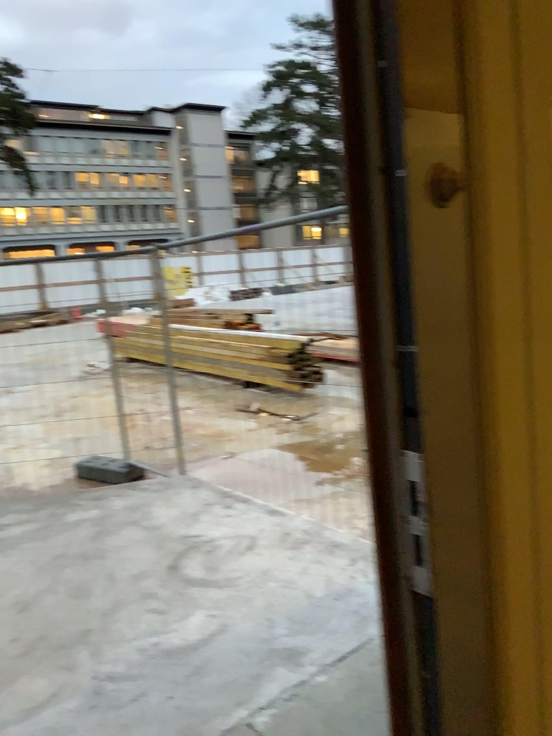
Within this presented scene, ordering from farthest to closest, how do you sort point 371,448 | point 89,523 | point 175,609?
point 89,523
point 175,609
point 371,448

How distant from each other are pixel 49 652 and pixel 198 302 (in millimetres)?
2222

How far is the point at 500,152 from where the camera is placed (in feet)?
3.13

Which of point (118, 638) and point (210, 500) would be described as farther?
point (210, 500)

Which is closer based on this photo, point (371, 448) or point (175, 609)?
point (371, 448)

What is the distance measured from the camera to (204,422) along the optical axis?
4254 mm

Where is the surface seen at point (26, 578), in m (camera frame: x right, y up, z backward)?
(-1.27, -1.11, -3.11)

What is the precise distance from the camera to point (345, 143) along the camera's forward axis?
86cm

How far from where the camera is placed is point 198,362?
4133mm

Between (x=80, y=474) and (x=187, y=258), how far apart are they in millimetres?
1853

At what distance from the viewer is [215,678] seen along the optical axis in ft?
6.95

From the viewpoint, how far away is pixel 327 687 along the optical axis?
78.4 inches

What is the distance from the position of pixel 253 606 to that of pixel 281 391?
132cm

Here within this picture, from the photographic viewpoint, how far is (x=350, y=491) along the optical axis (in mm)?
3570

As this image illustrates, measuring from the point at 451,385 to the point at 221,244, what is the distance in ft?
9.66

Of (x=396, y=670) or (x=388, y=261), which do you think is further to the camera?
(x=396, y=670)

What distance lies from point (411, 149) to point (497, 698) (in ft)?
3.29

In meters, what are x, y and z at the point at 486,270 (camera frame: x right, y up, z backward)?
(0.34, 0.14, -0.98)

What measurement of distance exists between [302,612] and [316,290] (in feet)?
5.10

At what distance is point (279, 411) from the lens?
3.57 meters

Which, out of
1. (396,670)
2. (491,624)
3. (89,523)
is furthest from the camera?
(89,523)

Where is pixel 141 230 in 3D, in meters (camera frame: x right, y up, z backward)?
(-0.90, 0.87, -4.09)

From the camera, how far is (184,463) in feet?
15.0
